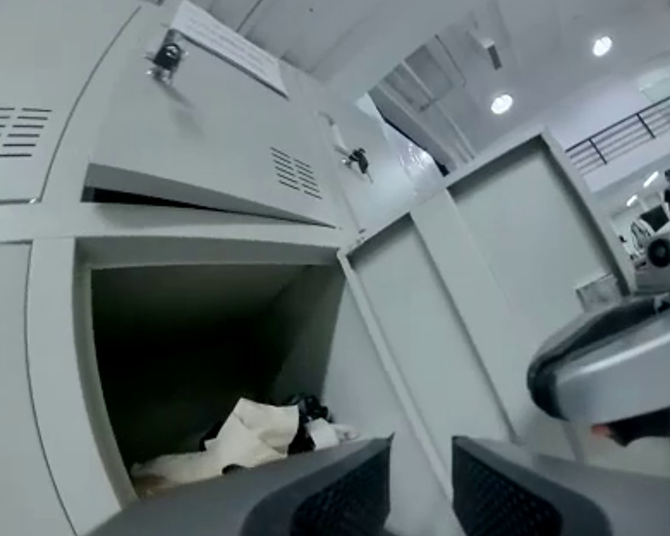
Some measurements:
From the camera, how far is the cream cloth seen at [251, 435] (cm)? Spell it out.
Nineteen centimetres

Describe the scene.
A gripper's dark jaws are in front of a bank of pale grey metal lockers, and one locker stands open with crumpled cream and dark items inside. Another locker door above it is slightly ajar. Behind, there is a white ceiling with round lights and a railing on an upper level.

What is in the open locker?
Crumpled cream and dark items

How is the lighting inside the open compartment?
It is dim, with the back of the compartment in deep shadow.

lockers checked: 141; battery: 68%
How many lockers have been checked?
141 lockers have been checked.

